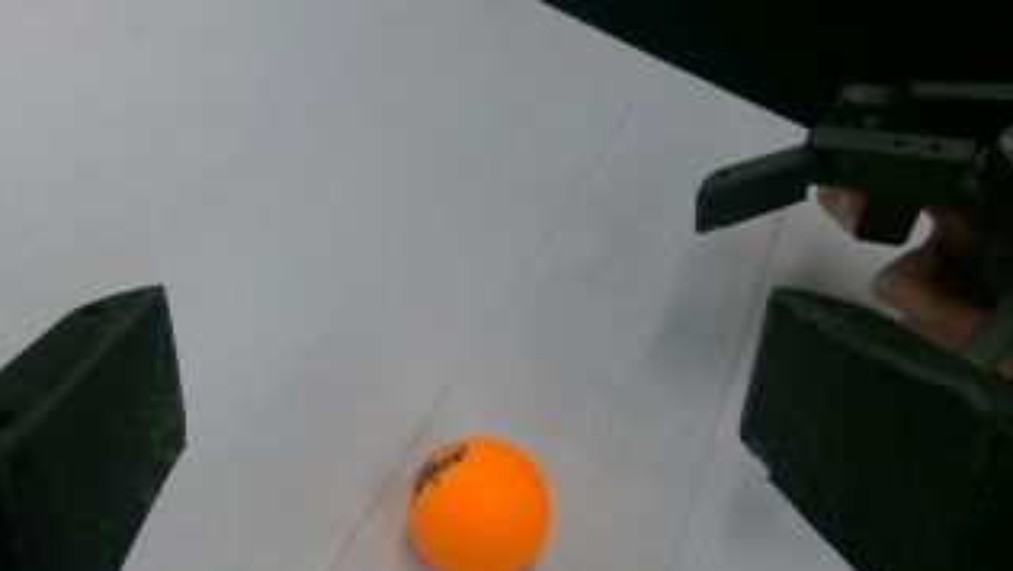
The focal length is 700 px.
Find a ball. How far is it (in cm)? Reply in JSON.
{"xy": [479, 511], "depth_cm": 17.9}
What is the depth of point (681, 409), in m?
0.26
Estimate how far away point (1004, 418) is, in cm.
6.4
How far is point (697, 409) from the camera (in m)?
0.27
